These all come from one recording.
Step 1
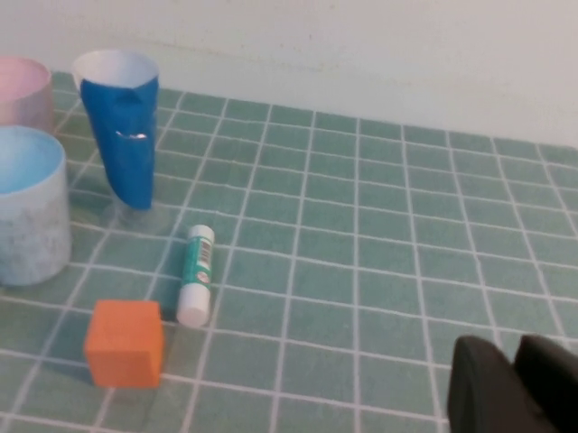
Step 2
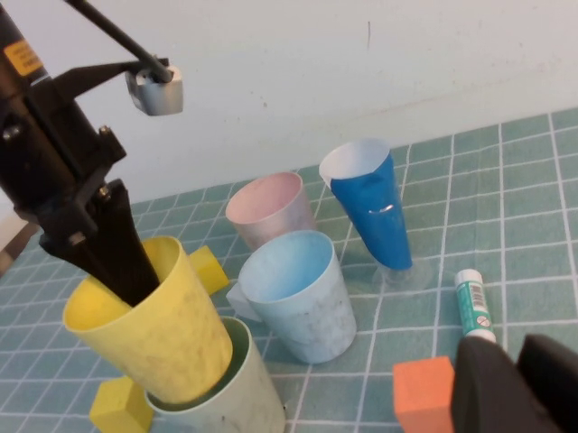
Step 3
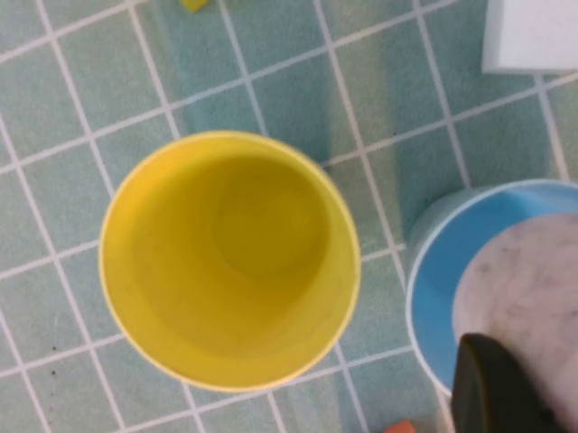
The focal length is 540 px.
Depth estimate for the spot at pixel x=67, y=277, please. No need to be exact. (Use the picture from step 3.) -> It's 11 inches away.
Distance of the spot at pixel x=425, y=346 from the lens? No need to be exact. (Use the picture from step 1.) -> Depth: 14 inches.
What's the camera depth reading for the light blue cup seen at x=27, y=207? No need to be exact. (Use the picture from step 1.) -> Approximately 12 inches.
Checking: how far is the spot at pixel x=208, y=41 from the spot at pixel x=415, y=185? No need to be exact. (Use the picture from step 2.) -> Roughly 11 inches.
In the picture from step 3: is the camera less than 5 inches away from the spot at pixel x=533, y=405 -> Yes.
